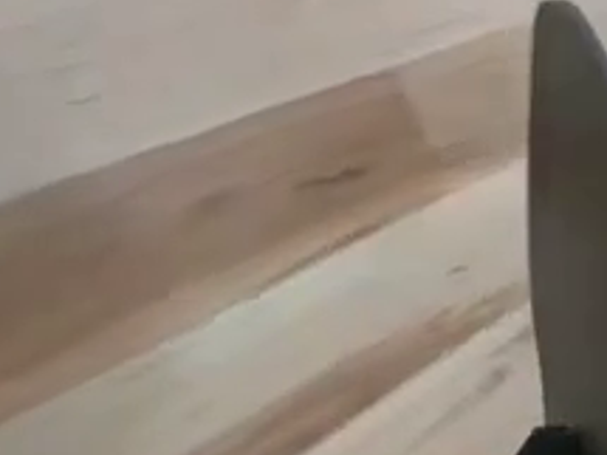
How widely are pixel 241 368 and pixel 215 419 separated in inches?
0.60

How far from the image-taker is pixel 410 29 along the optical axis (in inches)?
11.95

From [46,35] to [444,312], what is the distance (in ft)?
0.449

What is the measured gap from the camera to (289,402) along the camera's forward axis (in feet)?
0.834

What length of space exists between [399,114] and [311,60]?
1.33 inches

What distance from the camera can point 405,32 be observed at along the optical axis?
0.993 feet

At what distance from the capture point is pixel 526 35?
0.335 meters

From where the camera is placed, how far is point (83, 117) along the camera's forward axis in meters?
0.240

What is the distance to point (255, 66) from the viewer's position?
26.9 cm

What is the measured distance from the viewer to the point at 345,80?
28.6 cm

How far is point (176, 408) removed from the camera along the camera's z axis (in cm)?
23.7

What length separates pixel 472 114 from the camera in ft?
1.024

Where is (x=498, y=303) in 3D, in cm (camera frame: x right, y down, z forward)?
(6.6, 2.6, 30.4)

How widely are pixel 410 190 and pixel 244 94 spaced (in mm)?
61

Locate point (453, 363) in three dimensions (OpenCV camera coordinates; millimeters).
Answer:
(48, 43, 288)

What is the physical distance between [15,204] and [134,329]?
39 millimetres

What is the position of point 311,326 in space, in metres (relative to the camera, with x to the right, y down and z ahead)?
(0.003, 0.028, 0.263)

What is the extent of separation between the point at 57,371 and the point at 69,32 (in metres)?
0.082
